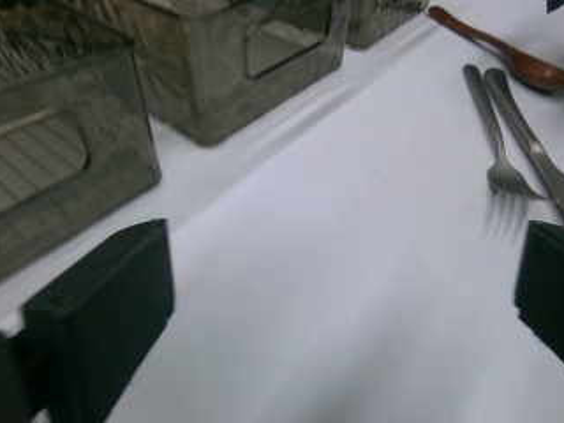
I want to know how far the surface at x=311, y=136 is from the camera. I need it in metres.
0.245 metres
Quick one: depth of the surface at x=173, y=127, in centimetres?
24.5 centimetres
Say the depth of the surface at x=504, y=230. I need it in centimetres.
19.5 centimetres
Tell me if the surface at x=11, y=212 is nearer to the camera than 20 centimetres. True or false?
true
